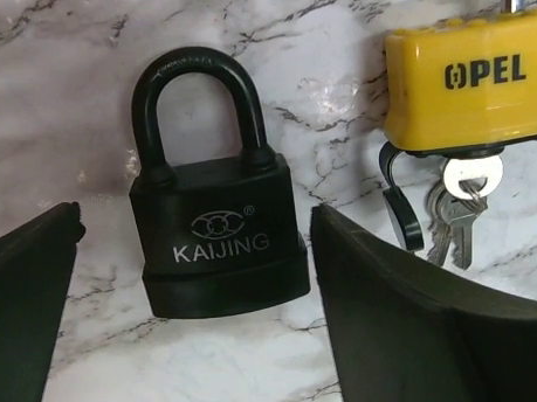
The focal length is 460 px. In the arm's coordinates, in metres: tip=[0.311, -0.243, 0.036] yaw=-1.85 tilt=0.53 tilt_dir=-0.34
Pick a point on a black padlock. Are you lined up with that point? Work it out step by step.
Black padlock: pixel (225, 251)
Going straight down, the gripper lands at: (194, 212)
Gap right in the picture ≈ 0.011 m
Gap up in the picture ≈ -0.012 m
Picture right, in the arm's axes = (cos(yaw), sin(yaw)) = (cos(-1.85), sin(-1.85)) = (-0.276, -0.961)
Picture up, in the arm's axes = (-sin(yaw), cos(yaw)) = (0.961, -0.276)
Move = gap right · picture right + gap up · picture up = 0.011 · (-0.276, -0.961) + (-0.012) · (0.961, -0.276) = (-0.015, -0.007) m
New position = tip + move = (0.311, -0.243) + (-0.015, -0.007) = (0.296, -0.250) m
Length of the move = √((-0.015)² + (-0.007)²) = 0.017 m
Lined up (within 0.02 m)? 0.017 < 0.02, so yes
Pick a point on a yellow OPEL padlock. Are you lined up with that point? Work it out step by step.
Yellow OPEL padlock: pixel (472, 82)
Going straight down, the gripper lands at: (194, 212)
Gap right in the picture ≈ 0.080 m
Gap up in the picture ≈ 0.044 m
Picture right, in the arm's axes = (cos(yaw), sin(yaw)) = (cos(-1.85), sin(-1.85)) = (-0.276, -0.961)
Picture up, in the arm's axes = (-sin(yaw), cos(yaw)) = (0.961, -0.276)
Move = gap right · picture right + gap up · picture up = 0.080 · (-0.276, -0.961) + 0.044 · (0.961, -0.276) = (0.020, -0.089) m
New position = tip + move = (0.311, -0.243) + (0.020, -0.089) = (0.331, -0.332) m
Length of the move = √(0.020² + (-0.089)²) = 0.091 m
Lined up (within 0.02 m)? 0.091 ≥ 0.02, so no
